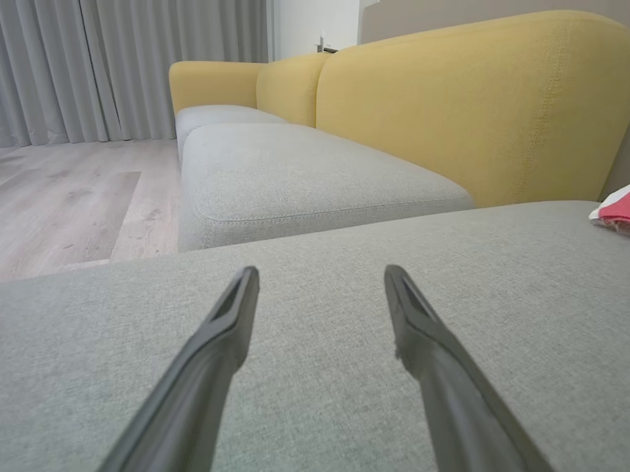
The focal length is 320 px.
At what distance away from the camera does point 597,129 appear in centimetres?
62.7

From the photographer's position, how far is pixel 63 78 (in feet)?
8.991

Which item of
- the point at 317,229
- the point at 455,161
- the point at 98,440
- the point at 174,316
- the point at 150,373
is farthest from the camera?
the point at 455,161

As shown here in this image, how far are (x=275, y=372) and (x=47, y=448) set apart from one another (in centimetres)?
9.7

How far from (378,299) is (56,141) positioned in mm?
3663

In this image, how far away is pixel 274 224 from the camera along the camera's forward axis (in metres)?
0.504

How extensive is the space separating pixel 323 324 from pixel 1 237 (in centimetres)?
150.4

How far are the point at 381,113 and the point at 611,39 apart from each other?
1.895ft

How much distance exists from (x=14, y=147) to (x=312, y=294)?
3637mm

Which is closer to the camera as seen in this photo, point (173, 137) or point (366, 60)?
point (366, 60)

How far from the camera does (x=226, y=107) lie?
6.989 ft

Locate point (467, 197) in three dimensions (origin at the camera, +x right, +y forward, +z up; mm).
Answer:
(310, 649, 78)

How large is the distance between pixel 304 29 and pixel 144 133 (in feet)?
5.969

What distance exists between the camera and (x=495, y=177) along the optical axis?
26.86 inches

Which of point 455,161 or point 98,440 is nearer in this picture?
point 98,440

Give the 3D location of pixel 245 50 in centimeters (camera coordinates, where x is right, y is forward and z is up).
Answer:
(-67.6, 320.2, 182.3)

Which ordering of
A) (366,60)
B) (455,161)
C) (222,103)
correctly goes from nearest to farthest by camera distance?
1. (455,161)
2. (366,60)
3. (222,103)

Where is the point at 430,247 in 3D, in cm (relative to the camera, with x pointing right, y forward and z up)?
(10.7, 29.7, -1.1)

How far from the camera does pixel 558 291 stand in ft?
0.753

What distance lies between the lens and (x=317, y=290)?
0.746 feet

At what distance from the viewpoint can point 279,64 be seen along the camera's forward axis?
80.35 inches

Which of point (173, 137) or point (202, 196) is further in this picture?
point (173, 137)

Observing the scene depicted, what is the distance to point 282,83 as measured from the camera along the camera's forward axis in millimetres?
1910
